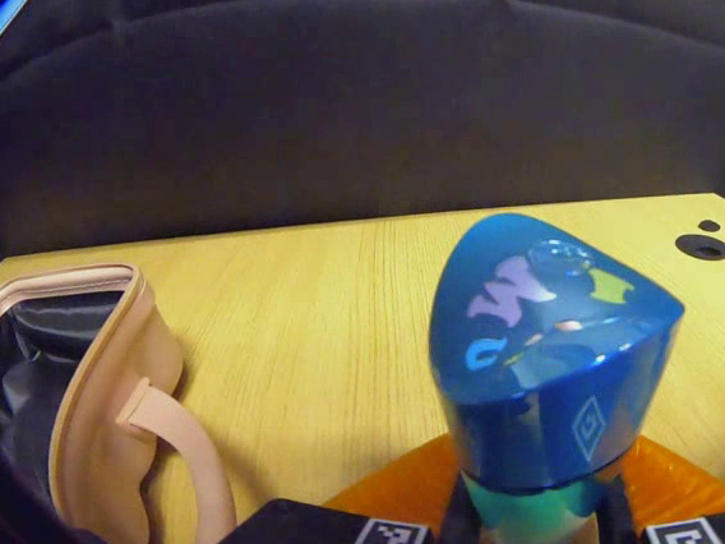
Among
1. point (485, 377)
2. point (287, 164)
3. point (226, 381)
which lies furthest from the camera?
point (287, 164)

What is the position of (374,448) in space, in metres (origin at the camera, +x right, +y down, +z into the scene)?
(-0.002, 0.095, 0.183)

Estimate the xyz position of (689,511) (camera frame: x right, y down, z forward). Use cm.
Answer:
(6.6, 6.9, 5.8)

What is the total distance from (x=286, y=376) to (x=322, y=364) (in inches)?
0.94

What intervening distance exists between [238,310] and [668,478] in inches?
11.25

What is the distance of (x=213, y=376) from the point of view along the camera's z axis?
0.244 m

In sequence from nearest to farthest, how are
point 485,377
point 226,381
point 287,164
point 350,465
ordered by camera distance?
1. point 485,377
2. point 350,465
3. point 226,381
4. point 287,164

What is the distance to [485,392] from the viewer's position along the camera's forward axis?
0.204ft

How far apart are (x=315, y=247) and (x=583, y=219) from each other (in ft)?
0.816

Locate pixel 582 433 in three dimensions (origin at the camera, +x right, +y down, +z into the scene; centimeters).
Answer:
(3.6, 3.5, 6.1)

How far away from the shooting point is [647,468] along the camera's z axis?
3.31 inches

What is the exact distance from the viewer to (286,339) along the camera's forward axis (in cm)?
26.6

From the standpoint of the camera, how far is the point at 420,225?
0.372 m

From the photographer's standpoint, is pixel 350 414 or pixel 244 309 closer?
pixel 350 414

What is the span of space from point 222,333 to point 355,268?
12.1 cm

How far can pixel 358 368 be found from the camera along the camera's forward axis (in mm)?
234

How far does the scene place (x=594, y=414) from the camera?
0.059 metres

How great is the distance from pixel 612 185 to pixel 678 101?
0.124 metres

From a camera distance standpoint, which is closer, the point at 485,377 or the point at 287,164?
the point at 485,377

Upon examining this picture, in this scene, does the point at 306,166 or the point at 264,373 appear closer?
the point at 264,373

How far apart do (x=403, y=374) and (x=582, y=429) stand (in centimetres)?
16.6

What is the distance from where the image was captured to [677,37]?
22.7cm

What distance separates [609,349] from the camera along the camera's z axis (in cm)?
5.5
